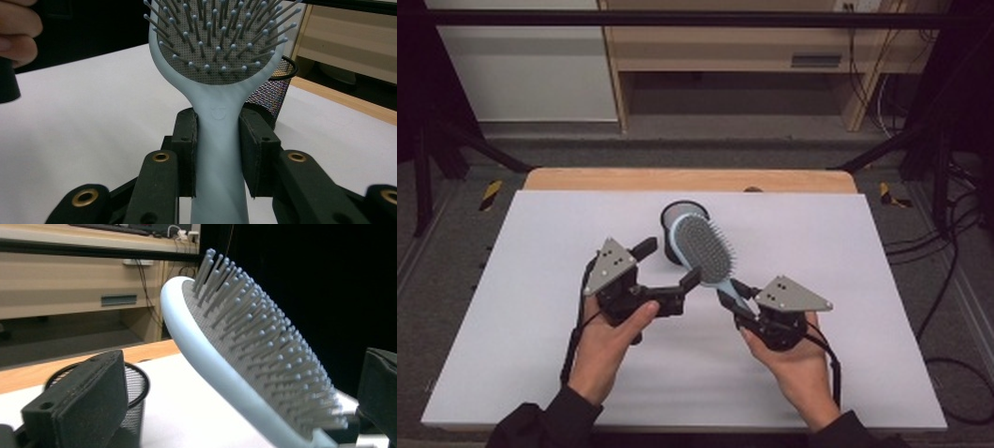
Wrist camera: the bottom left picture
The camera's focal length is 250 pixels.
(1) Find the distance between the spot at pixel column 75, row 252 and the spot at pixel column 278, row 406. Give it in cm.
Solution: 105.8 centimetres
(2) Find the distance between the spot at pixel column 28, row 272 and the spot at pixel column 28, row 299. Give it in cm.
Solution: 12.8 centimetres
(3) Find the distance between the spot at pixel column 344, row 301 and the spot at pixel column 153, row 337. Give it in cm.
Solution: 118.6 centimetres
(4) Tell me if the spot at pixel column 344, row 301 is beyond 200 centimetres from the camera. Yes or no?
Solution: no
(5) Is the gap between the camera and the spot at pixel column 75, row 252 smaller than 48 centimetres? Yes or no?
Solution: no
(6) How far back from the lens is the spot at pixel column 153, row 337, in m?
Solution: 1.770 metres
